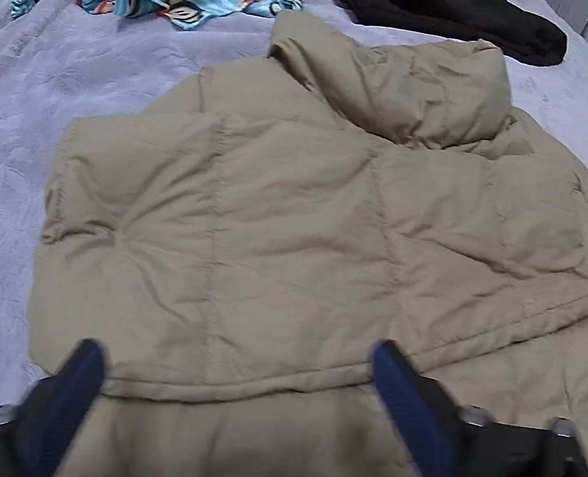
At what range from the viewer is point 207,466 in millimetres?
128

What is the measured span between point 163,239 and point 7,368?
0.436 feet

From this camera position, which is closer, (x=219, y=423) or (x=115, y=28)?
(x=219, y=423)

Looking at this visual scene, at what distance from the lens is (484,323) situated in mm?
172

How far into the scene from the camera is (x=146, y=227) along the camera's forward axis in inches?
6.53

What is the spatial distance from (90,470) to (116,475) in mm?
14

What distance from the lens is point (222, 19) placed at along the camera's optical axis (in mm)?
331

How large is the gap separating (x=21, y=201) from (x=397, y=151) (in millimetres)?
283

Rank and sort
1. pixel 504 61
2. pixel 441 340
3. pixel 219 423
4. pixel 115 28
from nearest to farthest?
pixel 219 423 < pixel 441 340 < pixel 504 61 < pixel 115 28

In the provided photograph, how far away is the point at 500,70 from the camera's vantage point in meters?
0.257

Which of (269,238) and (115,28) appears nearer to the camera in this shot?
(269,238)

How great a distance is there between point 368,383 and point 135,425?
114mm

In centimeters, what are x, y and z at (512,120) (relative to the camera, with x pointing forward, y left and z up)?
(26.6, -20.7, 10.7)

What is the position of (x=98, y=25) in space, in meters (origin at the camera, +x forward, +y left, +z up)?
(0.327, 0.229, 0.270)

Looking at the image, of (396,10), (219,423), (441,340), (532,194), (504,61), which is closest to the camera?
(219,423)

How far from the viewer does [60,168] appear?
16.9 centimetres

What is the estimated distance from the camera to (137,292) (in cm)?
15.0

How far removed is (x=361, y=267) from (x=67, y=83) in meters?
0.325

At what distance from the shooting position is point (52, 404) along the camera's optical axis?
0.214 feet

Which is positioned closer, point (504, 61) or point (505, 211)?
point (505, 211)

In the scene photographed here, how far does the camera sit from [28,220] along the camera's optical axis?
0.664ft

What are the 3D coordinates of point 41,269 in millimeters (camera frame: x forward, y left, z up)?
(144, 127, -16)

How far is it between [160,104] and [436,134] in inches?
8.24
